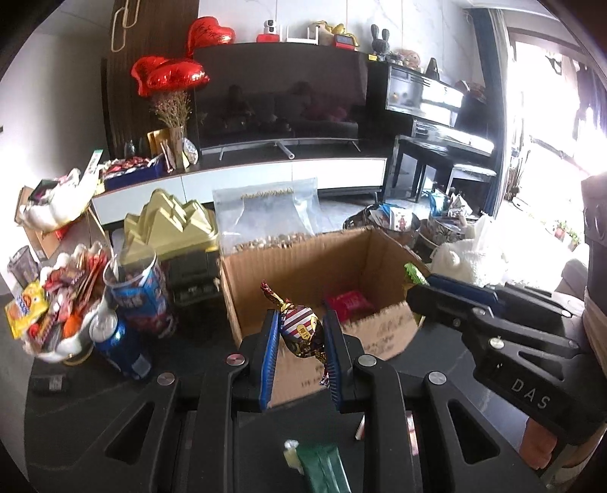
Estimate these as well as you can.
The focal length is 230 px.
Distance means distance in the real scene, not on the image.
The Euclidean distance from the spot at [460, 89] to the spot at [128, 379] measures 102.7 inches.
Of the spot at [341, 80] and the spot at [128, 379], the camera is closer to the spot at [128, 379].
Seen from the camera, the spot at [412, 366] lies at a depth of 12.3 inches.
The direct distance between the spot at [431, 205] and the spot at [341, 80] works out to 50.7 inches.
